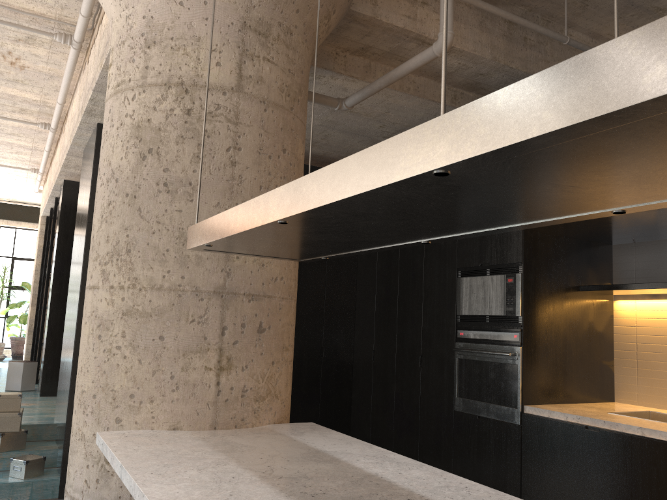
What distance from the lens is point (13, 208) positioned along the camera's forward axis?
1194cm

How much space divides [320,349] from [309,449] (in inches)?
137

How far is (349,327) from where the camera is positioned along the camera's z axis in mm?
5876

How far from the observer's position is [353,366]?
5.85 metres

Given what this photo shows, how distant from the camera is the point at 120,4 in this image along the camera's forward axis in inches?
114

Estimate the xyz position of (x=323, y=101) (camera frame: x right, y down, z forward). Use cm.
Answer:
(-7, -101, 395)

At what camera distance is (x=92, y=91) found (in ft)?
13.7

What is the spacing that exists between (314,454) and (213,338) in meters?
0.72

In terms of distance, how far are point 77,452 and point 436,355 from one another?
2935 mm

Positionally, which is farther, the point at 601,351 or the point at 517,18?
the point at 601,351

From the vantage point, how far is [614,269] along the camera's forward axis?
456 centimetres

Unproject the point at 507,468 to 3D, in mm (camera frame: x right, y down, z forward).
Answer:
(1203, 1509, 3988)

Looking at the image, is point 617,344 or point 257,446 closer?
point 257,446

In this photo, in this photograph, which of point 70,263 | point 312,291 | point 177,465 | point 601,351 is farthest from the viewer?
point 70,263

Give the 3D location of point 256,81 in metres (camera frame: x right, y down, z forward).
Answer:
(-0.37, -0.81, 2.78)

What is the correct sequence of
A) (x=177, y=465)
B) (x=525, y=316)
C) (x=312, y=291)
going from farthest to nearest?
1. (x=312, y=291)
2. (x=525, y=316)
3. (x=177, y=465)

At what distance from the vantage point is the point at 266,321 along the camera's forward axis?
108 inches

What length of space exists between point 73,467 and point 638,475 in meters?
2.93

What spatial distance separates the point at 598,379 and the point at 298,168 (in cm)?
292

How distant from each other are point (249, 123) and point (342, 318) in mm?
3395

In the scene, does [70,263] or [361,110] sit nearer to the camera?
[361,110]

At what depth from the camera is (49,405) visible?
608 cm

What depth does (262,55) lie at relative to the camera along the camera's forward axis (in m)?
2.81
